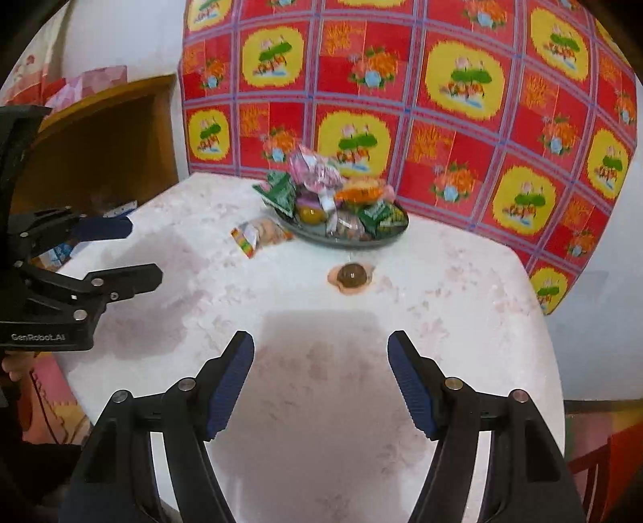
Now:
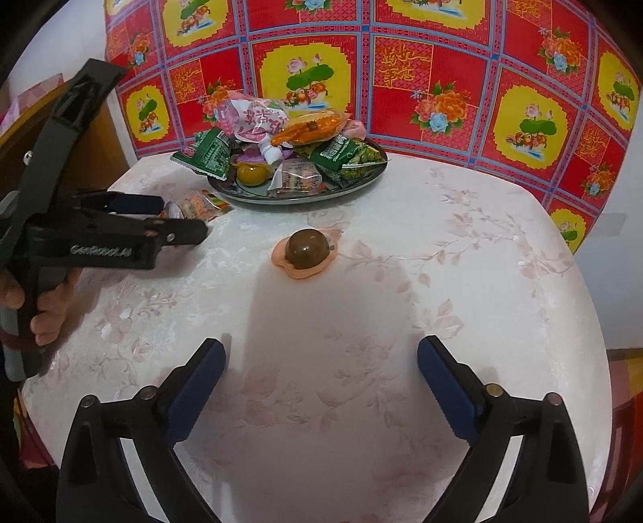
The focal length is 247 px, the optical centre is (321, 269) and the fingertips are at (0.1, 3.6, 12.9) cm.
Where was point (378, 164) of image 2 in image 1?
[403, 225]
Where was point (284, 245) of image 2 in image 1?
[337, 271]
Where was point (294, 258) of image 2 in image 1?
[344, 281]
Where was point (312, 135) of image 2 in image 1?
[363, 198]
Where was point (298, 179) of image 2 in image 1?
[347, 227]
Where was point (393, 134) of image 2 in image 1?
[414, 199]
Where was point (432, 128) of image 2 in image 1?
[445, 198]
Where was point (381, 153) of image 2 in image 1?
[404, 214]
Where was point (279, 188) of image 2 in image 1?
[333, 231]
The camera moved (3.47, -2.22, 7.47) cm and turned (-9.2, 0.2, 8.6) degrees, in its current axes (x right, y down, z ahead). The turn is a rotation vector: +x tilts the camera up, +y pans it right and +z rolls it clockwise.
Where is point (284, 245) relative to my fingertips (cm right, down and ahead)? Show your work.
In image 1: (337, 271)
Lens distortion: small
Corrected for the turn = (337, 271) rotated by (9.2, -0.2, -8.6) degrees = (333, 229)
Parallax in x = 333 - 284 = 49 px
Pixels from centre = 333 - 321 = 12 px
Depth = (focal length * move right - pixels from centre * move ahead) / parallax = (247 * 3.47 - 12 * 7.47) / 49 = (857.09 - 89.64) / 49 = 767.45 / 49 = 15.7 cm
Right of the camera = (x - centre x) * depth / focal length = (284 - 321) * 15.7 / 247 = -2.4 cm
Down from the camera = (y - centre y) * depth / focal length = (245 - 269) * 15.7 / 247 = -1.5 cm
Offset = (right, down, depth) - fingertips = (-2.4, -1.5, 15.7) - (0.1, 3.6, 12.9) = (-2.5, -5.1, 2.8) cm
Would the fingertips close on that exact spot? no
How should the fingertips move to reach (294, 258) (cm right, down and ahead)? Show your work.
In image 1: (344, 281)
Lens distortion: small
Corrected for the turn = (344, 281) rotated by (9.2, -0.2, -8.6) degrees = (342, 238)
Parallax in x = 342 - 294 = 48 px
Pixels from centre = 342 - 321 = 21 px
Depth = (focal length * move right - pixels from centre * move ahead) / parallax = (247 * 3.47 - 21 * 7.47) / 48 = (857.09 - 156.87) / 48 = 700.22 / 48 = 14.6 cm
Right of the camera = (x - centre x) * depth / focal length = (294 - 321) * 14.6 / 247 = -1.6 cm
Down from the camera = (y - centre y) * depth / focal length = (258 - 269) * 14.6 / 247 = -0.7 cm
Offset = (right, down, depth) - fingertips = (-1.6, -0.7, 14.6) - (0.1, 3.6, 12.9) = (-1.7, -4.3, 1.7) cm
Would the fingertips close on that exact spot? no
